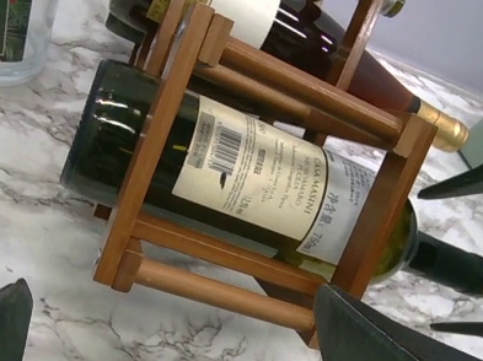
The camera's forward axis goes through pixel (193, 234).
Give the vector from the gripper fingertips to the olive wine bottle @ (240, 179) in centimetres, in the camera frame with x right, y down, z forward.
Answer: [3.0, -4.6, 9.5]
